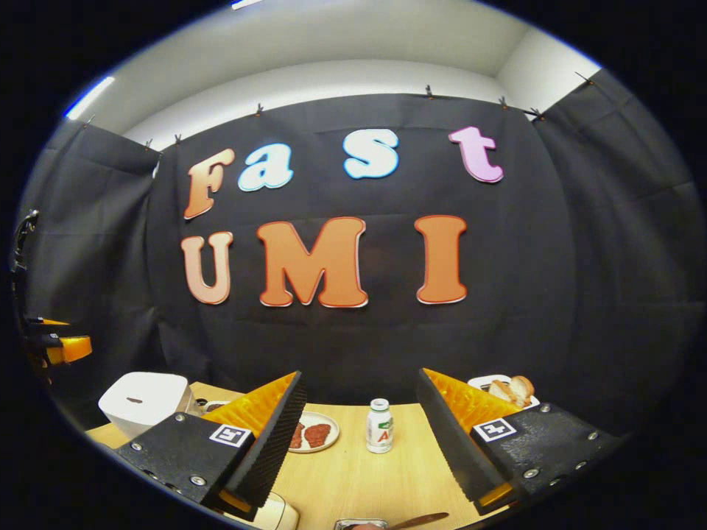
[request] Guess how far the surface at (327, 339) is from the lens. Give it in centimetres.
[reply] 71.7
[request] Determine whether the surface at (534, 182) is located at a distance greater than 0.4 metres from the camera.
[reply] Yes
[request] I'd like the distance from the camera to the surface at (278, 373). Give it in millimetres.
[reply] 736
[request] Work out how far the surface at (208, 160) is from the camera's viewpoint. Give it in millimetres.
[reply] 798
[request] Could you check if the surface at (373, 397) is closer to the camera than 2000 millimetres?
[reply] Yes
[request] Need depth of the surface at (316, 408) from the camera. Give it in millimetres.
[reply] 614
